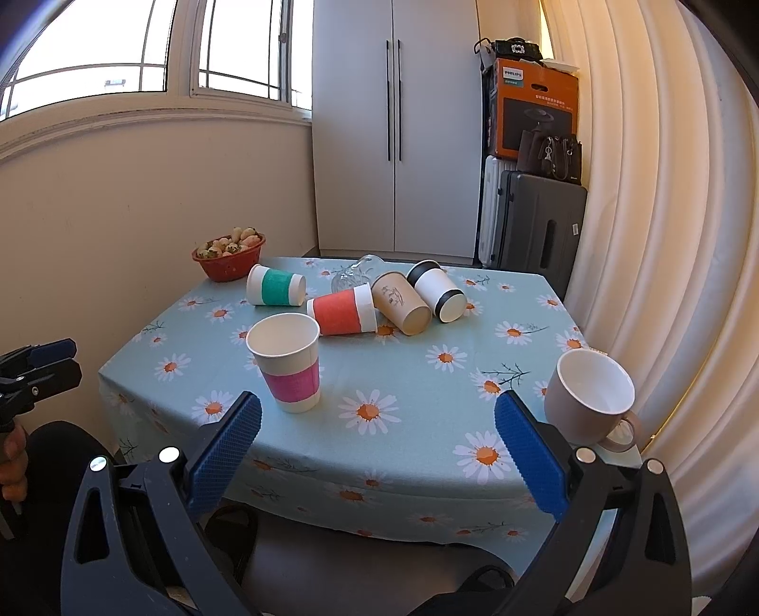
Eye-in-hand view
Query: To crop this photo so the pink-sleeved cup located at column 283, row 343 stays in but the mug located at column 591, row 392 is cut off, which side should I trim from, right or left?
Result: right
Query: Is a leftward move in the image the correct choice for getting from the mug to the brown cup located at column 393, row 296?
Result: yes
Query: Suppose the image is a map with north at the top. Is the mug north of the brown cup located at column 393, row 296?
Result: no
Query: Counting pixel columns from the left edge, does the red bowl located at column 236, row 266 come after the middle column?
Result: no
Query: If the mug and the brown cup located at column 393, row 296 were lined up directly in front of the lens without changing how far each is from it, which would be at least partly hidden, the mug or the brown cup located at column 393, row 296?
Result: the brown cup
